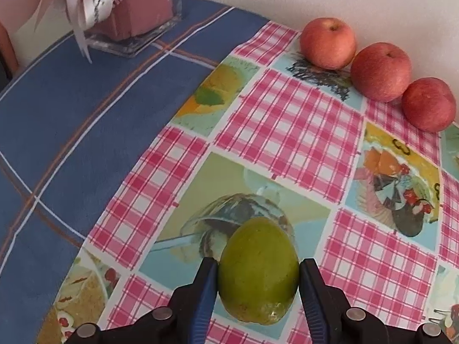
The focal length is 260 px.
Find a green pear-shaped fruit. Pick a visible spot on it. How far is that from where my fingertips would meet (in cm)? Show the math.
Where the fingertips would meet: pixel (255, 263), depth: about 13.1 cm
Green pear-shaped fruit: pixel (259, 260), depth: about 10.1 cm
Forward = object depth - fingertip depth = 10.1 - 13.1 = -3.0 cm
Right of the fingertips: about 0.2 cm
Down from the fingertips: about -0.9 cm
Total distance = sqrt(forward^2 + right^2 + down^2) = sqrt((-3.0)^2 + 0.2^2 + (-0.9)^2) = 3.1 cm
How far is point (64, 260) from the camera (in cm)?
16.0
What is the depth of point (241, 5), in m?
0.331
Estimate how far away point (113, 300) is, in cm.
15.7
